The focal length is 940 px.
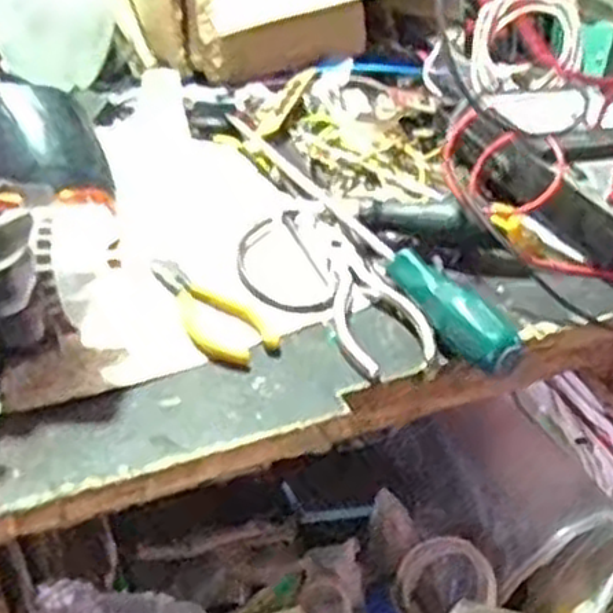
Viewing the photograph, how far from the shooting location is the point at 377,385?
1.516 ft

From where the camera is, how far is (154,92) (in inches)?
27.19

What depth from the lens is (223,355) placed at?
18.42 inches

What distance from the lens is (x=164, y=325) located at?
1.614 ft

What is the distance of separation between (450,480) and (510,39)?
0.366 metres

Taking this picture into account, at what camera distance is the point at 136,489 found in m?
0.400

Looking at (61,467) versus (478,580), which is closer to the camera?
(61,467)

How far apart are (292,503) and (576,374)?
7.92 inches

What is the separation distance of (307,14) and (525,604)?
46.0 cm

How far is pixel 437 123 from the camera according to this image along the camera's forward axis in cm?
65.7

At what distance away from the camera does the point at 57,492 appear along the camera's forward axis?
0.390 m

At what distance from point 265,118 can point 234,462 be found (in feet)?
1.001

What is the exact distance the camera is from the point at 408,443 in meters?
0.599

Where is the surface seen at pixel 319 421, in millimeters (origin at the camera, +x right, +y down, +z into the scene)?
(6, 54, 434)

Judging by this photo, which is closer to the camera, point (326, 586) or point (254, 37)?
point (326, 586)

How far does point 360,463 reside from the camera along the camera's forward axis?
59.0cm

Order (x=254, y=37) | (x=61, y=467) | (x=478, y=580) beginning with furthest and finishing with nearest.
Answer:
(x=254, y=37), (x=478, y=580), (x=61, y=467)

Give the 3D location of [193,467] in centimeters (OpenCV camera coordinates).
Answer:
(-5.0, 7.1, 40.9)

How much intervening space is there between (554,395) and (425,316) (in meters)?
0.155

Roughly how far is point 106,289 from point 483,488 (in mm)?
252

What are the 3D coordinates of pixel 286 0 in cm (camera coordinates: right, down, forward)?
(-1.4, -22.6, 72.1)

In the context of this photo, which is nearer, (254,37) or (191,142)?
(191,142)

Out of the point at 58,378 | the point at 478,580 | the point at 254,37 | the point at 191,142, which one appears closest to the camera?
the point at 58,378
